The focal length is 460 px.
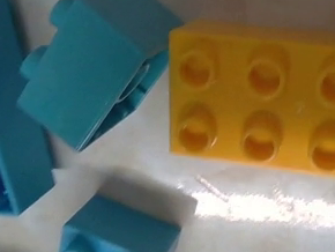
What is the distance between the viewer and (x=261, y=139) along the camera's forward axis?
0.11m

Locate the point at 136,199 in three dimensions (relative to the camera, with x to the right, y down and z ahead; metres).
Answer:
(-0.010, 0.024, 0.152)

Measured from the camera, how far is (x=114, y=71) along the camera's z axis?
4.00 inches

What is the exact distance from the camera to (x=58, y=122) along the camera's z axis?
11.2 cm

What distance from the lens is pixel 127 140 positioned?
0.476 feet

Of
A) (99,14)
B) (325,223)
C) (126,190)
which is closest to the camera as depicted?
(99,14)

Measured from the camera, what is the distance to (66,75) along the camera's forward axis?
0.350 feet

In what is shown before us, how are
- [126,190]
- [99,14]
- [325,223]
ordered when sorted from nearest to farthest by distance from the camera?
[99,14]
[325,223]
[126,190]

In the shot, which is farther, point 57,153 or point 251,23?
point 57,153

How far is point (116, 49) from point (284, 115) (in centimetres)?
4.0

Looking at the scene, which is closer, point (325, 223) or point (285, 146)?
point (285, 146)

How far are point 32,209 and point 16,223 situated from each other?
0.01 meters

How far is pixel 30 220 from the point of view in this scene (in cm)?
17.2

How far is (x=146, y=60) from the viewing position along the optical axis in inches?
4.00

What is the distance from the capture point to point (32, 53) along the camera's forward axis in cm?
11.2

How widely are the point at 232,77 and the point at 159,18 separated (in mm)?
27

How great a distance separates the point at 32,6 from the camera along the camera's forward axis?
14.0cm

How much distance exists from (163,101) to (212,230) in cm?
4.5

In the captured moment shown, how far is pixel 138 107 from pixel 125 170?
0.074ft

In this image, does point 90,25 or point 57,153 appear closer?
point 90,25

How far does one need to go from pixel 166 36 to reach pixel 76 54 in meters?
0.02

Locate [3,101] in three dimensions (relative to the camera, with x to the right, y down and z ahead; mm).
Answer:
(-44, -7, 134)

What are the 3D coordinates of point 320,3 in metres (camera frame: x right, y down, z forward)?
(0.038, -0.031, 0.110)
